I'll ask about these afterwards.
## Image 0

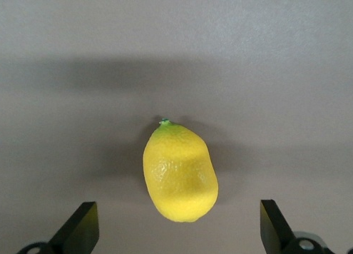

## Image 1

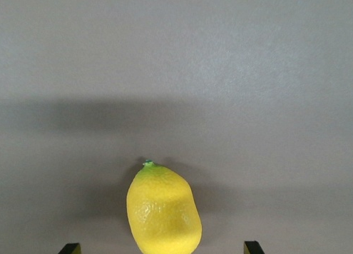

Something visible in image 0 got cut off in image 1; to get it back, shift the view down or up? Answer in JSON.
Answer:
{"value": "down"}
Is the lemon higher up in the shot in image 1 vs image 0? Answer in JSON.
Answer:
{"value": "no"}
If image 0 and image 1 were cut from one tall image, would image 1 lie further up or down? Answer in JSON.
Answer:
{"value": "up"}
